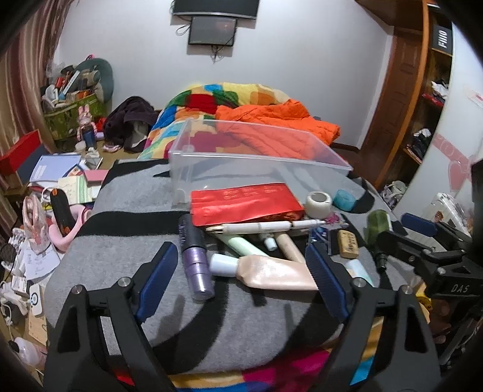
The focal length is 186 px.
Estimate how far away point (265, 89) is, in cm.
89.9
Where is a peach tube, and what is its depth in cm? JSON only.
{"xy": [277, 271], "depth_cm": 15.2}
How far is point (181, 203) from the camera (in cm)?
24.1
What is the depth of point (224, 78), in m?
1.491
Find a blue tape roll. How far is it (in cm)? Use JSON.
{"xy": [344, 199], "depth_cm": 29.1}
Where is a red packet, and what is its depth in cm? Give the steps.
Location: (241, 201)
Opposite edges: (190, 208), (297, 200)
Size in the image = sqrt((297 - 190)**2 + (208 - 200)**2) = 107 px
Real size ~ 12.4 cm
Distance from the camera = focal length * real size / size in the image = 186 * 12.4 / 107 = 21.6 cm
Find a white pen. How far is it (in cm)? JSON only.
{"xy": [265, 226], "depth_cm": 19.0}
